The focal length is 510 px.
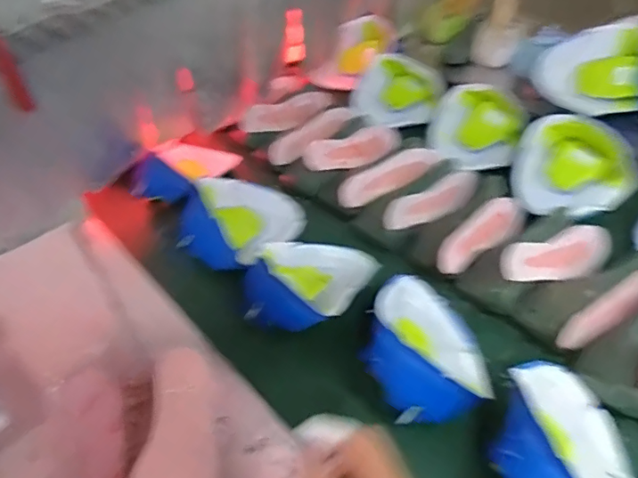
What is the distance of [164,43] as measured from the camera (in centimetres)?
79.3

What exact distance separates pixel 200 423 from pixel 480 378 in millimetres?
358

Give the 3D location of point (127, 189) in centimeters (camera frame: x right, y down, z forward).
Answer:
(-34.5, -8.9, 87.4)

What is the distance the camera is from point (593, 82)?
40.06 inches

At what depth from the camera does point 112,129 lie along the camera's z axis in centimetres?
79.7

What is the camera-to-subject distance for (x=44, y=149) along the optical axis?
71.0cm

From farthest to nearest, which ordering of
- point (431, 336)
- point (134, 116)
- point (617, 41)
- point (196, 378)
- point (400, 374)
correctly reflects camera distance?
point (617, 41)
point (134, 116)
point (431, 336)
point (400, 374)
point (196, 378)

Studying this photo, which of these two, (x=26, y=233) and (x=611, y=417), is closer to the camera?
(x=611, y=417)

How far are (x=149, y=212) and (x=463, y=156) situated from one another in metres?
0.59

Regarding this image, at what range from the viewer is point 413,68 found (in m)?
1.14

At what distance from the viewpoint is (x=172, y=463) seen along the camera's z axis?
497 millimetres

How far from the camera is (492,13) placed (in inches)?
47.66

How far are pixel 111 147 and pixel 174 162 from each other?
0.433ft

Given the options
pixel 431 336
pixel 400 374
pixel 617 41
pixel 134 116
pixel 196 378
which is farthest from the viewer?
pixel 617 41

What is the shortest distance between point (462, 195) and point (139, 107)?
55.9 cm

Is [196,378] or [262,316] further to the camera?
[262,316]

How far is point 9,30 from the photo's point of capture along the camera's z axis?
598 mm

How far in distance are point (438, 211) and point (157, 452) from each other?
57.6 centimetres

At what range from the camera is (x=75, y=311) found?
661 mm

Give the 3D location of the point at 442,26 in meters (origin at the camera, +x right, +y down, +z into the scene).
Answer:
(0.276, -0.495, 1.231)

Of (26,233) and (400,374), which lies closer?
(400,374)

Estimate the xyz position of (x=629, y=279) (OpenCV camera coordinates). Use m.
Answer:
(0.397, 0.053, 0.739)

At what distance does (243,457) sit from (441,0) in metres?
1.08
